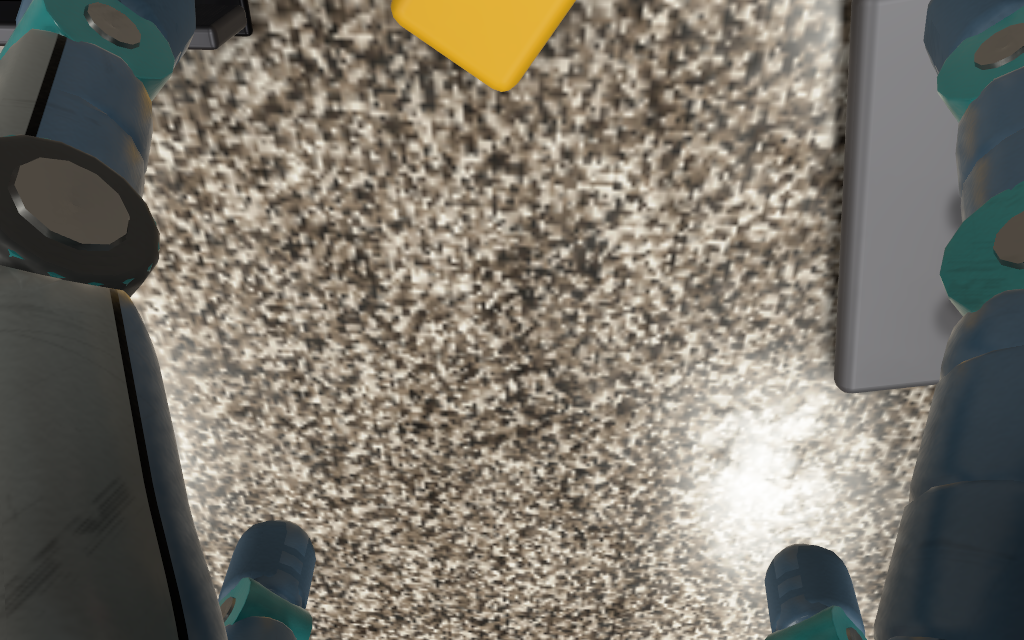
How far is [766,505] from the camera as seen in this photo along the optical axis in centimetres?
51.3

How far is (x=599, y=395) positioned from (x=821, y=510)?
0.175 m

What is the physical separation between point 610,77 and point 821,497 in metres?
0.308

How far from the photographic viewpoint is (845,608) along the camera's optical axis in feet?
0.449

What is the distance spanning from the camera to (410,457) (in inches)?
19.89

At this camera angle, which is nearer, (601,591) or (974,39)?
(974,39)

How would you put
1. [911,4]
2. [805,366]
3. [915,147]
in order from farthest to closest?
1. [805,366]
2. [915,147]
3. [911,4]

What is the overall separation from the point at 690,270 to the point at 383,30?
194 mm

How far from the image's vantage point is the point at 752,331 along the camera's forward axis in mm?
437

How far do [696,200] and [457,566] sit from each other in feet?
1.045

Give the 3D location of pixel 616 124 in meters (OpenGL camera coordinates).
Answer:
(0.049, 0.093, -0.374)

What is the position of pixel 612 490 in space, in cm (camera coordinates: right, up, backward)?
(6.5, -11.1, -51.3)

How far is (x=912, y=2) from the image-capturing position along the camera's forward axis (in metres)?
0.320

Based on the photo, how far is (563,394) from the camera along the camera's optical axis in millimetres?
469

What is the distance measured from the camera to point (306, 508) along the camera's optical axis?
21.16 inches

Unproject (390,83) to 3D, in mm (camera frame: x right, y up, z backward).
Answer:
(-57, 110, -368)

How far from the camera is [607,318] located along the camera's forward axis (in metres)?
0.437

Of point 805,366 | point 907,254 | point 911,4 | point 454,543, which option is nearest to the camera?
point 911,4

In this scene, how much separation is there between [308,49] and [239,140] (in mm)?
60

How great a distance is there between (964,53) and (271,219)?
1.227 feet

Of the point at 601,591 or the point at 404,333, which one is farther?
the point at 601,591

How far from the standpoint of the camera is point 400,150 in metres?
0.387

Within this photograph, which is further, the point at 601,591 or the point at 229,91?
the point at 601,591
